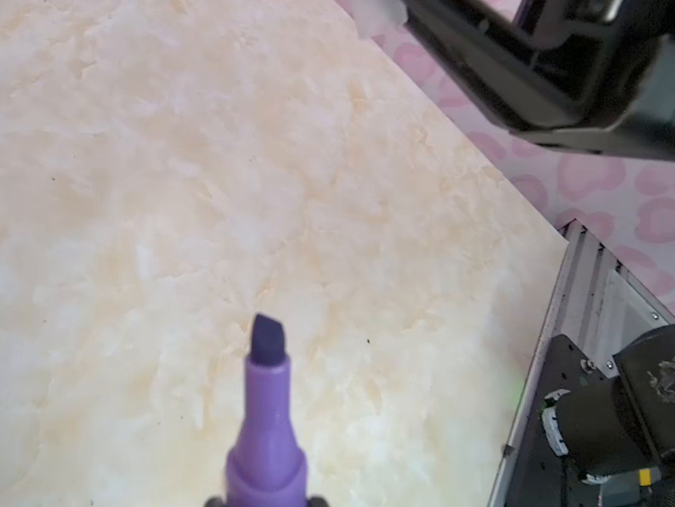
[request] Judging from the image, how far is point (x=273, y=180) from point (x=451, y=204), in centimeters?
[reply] 21.7 centimeters
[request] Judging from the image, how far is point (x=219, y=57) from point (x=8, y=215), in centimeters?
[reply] 24.9 centimeters
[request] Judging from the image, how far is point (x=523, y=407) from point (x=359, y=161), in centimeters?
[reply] 25.2 centimeters
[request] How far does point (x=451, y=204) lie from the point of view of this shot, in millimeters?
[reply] 530 millimeters
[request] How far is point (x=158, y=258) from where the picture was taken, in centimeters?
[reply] 30.3 centimeters
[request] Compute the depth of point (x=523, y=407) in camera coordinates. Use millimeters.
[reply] 432 millimeters
